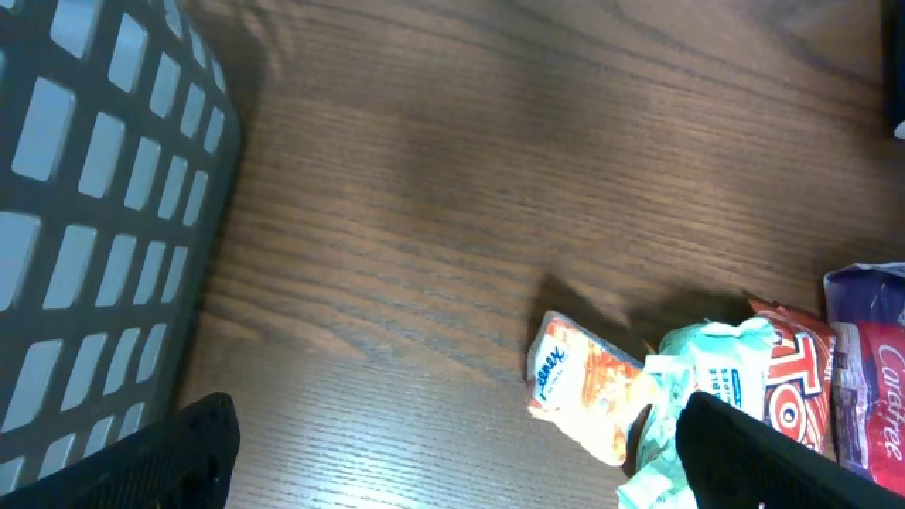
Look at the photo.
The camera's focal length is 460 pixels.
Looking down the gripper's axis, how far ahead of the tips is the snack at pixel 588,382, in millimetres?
Close to 97 mm.

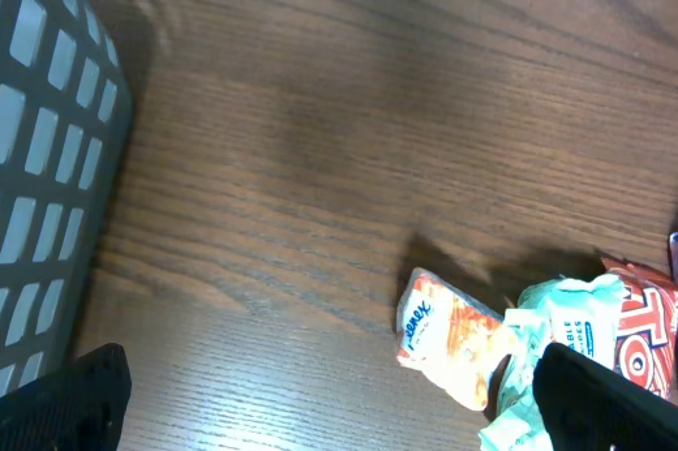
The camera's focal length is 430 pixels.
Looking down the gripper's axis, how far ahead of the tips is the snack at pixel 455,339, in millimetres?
Close to 95 mm.

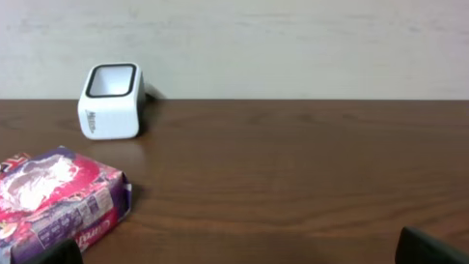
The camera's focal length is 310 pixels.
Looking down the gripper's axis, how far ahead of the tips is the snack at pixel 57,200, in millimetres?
Close to 163 mm.

